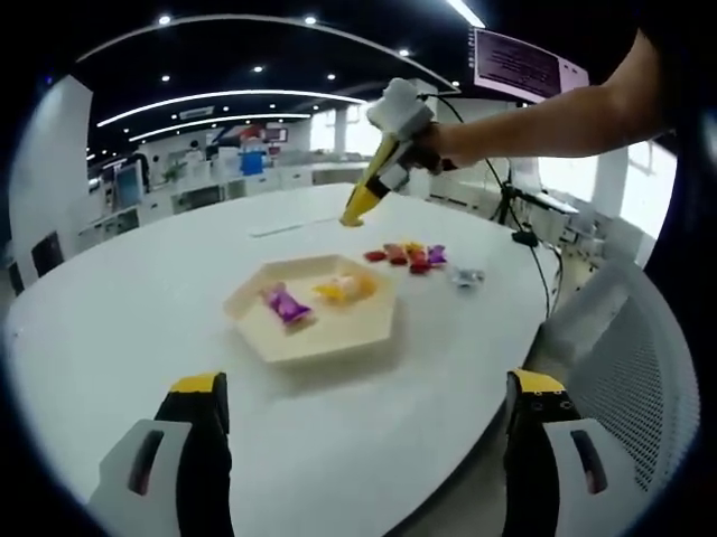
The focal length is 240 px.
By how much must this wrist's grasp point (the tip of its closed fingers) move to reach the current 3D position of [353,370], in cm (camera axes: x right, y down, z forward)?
(-1.0, 4.7, 9.8)

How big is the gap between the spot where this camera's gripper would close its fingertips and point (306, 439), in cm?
9.9

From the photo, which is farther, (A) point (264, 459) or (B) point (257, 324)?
(B) point (257, 324)

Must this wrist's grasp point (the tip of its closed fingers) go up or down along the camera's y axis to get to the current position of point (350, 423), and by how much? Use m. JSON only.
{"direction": "down", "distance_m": 0.075}

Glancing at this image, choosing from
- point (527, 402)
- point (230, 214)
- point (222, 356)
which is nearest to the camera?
point (527, 402)

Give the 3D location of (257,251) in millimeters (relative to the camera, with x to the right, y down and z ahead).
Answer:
(-229, -47, 460)

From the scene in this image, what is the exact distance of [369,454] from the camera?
0.472ft

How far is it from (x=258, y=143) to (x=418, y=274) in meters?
6.254

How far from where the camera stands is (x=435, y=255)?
17.56 inches

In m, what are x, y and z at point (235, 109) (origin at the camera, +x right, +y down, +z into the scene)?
(-3.487, -4.400, 4.468)

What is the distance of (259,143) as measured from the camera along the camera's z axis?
489.4 centimetres

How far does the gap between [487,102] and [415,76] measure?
157.0 centimetres

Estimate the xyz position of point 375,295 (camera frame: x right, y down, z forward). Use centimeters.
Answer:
(1.3, 3.1, 32.8)

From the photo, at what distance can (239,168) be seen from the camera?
2.070m

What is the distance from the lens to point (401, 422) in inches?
6.77

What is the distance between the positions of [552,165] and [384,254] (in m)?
4.201

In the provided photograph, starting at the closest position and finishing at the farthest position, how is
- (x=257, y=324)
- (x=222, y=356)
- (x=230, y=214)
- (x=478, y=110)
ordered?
1. (x=222, y=356)
2. (x=257, y=324)
3. (x=230, y=214)
4. (x=478, y=110)

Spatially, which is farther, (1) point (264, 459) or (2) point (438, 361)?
(2) point (438, 361)

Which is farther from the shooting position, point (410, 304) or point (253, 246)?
point (253, 246)

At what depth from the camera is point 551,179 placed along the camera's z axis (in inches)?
109.83

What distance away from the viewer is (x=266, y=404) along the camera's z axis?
0.577 ft

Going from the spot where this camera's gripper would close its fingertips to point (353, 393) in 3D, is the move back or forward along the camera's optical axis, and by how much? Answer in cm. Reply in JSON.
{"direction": "forward", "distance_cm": 7.4}

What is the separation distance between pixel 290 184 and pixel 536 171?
7.519ft

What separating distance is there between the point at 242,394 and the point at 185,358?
95mm

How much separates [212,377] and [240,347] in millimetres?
165

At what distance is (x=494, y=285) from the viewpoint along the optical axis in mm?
382

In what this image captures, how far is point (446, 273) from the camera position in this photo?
0.412 meters
